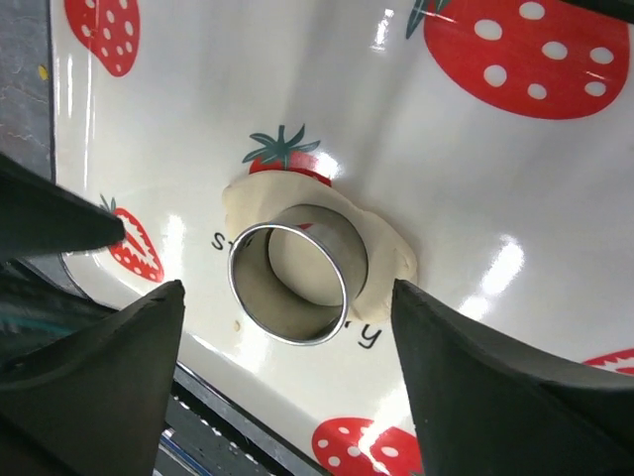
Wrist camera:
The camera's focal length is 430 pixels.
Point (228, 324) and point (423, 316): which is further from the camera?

point (228, 324)

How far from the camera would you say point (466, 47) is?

around 15.5 cm

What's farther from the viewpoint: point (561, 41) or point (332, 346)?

point (332, 346)

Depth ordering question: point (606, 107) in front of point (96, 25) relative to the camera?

yep

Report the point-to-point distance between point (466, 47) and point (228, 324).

around 20.1 cm

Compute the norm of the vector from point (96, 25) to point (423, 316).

around 22.9 cm

